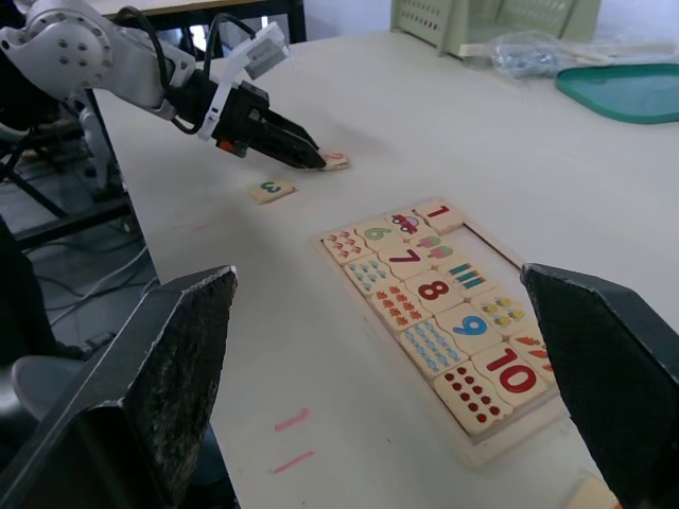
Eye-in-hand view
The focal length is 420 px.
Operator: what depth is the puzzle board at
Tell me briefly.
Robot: Somewhere near 11.4 in.
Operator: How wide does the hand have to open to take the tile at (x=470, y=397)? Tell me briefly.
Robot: Somewhere near 1.4 in.
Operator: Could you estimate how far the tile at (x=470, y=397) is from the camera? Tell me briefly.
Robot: Roughly 8.8 in from the viewpoint.
